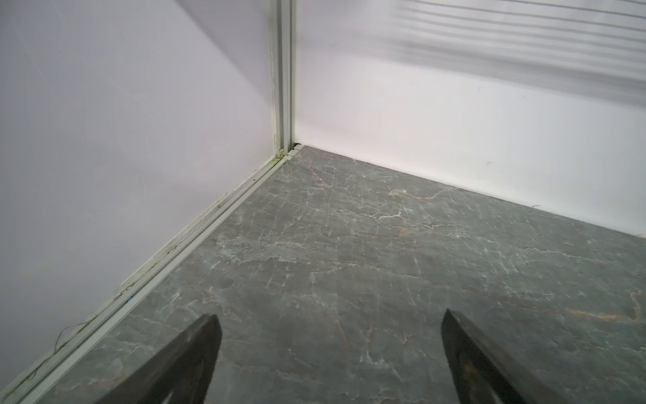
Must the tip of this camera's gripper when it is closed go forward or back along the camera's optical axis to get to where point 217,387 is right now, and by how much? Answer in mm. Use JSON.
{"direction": "forward", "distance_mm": 73}

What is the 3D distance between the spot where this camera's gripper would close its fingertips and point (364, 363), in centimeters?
12.6

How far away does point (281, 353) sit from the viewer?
18.8cm

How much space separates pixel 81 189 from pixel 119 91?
0.087 metres

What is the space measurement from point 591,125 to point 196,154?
572mm

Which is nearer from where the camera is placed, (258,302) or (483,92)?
(258,302)

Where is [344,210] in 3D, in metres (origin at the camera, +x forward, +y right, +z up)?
(0.335, 0.026, -0.016)

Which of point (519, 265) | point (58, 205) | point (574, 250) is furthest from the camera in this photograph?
point (574, 250)

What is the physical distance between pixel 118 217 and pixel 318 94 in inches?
14.21

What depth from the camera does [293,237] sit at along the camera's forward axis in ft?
0.937

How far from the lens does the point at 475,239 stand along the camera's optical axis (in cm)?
31.4

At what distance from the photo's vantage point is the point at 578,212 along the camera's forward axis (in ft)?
1.261

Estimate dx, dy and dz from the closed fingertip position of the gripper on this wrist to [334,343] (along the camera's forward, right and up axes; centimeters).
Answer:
(10.3, 0.7, -6.7)

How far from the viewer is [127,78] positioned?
207 mm

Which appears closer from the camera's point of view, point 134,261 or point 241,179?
point 134,261

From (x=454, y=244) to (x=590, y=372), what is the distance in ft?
0.490

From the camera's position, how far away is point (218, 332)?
93 mm

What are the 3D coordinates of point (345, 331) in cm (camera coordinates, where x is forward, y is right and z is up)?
(20.6, 1.7, -11.2)

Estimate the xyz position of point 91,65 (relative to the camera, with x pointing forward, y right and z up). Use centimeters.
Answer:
(18.3, -19.1, 10.1)

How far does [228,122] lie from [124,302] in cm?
24.8

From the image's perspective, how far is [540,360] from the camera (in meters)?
0.203

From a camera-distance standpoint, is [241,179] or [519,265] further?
[241,179]

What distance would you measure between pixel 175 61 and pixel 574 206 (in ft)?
2.048

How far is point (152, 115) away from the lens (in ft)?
0.781

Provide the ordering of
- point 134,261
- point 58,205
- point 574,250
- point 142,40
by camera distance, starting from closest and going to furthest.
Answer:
point 58,205, point 142,40, point 134,261, point 574,250

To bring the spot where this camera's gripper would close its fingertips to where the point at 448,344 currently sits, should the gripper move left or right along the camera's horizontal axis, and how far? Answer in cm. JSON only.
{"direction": "right", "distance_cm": 4.8}

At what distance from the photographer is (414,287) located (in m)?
0.248
